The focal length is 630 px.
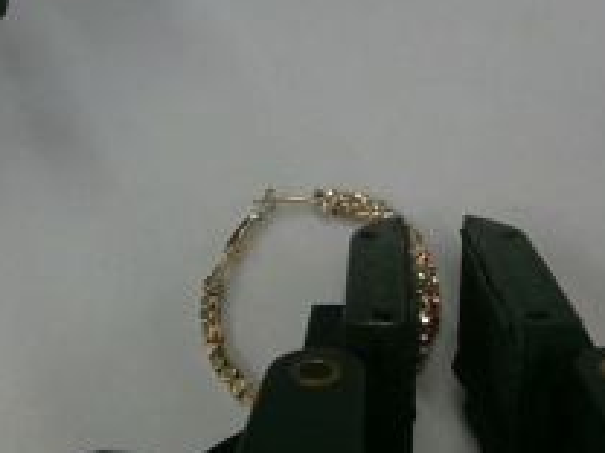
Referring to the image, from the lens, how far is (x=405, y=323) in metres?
0.072

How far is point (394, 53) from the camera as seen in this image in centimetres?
13.8

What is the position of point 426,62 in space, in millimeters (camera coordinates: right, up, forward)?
(27, 36, 135)

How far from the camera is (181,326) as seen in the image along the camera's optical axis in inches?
4.80

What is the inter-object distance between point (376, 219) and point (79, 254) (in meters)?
0.061

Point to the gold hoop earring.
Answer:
[245,297]

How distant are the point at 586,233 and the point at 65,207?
0.347 feet

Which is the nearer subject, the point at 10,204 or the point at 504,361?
the point at 504,361

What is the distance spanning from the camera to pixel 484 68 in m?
0.131

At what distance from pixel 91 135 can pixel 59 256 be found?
0.097ft

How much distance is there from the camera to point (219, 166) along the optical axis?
0.445 ft

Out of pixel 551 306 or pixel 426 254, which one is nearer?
pixel 551 306

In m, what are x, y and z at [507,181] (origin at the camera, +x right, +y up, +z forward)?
(0.040, 0.009, 0.119)

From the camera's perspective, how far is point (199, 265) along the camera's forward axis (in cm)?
12.7

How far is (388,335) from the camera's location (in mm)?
72

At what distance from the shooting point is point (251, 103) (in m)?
0.141

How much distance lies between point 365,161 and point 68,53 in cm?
8.2

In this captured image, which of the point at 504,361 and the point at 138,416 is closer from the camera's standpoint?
the point at 504,361
